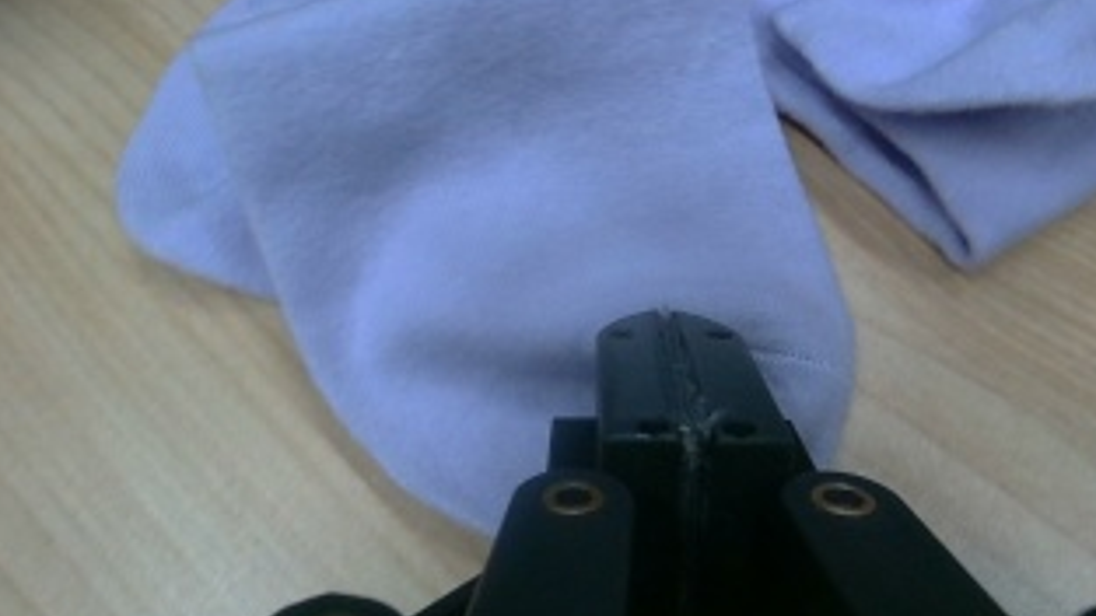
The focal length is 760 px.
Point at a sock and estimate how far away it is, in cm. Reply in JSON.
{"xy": [498, 138], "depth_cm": 10.1}
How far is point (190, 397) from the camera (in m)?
0.118
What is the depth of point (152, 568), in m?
0.108
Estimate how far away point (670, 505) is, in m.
0.076
